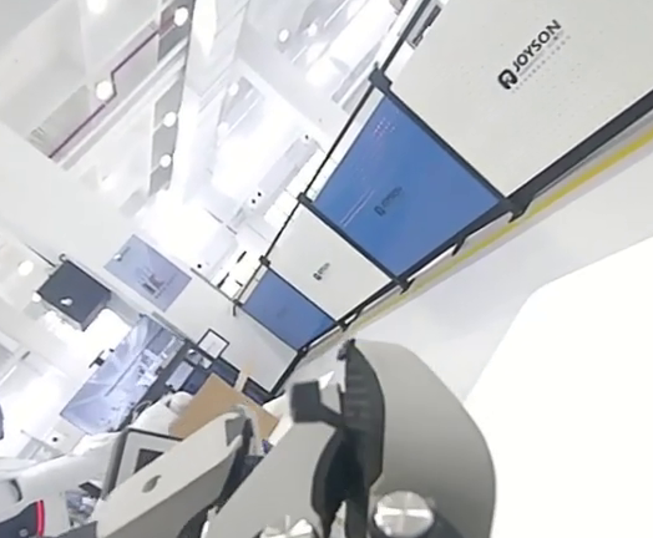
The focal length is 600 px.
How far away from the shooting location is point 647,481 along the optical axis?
0.33 m

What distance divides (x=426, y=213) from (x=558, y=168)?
0.86 meters

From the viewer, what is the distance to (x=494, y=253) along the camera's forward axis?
3.00 metres

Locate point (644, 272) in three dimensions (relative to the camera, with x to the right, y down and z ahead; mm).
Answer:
(297, 7, 511)

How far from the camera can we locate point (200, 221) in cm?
731.9

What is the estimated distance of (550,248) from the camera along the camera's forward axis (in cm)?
243.3

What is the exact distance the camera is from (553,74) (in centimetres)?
261.9

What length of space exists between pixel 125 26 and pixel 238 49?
1.41 meters

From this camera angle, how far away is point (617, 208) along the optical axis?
2176mm

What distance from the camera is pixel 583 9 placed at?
2394 mm

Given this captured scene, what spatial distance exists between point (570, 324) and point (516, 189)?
2.70m

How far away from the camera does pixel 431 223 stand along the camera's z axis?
360.7 centimetres

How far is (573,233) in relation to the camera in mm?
2335

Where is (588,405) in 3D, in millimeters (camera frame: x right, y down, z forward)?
(217, 112, 432)

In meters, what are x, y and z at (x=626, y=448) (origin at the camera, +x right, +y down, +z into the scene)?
(0.212, 0.126, 0.362)

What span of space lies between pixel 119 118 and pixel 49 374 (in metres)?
3.28
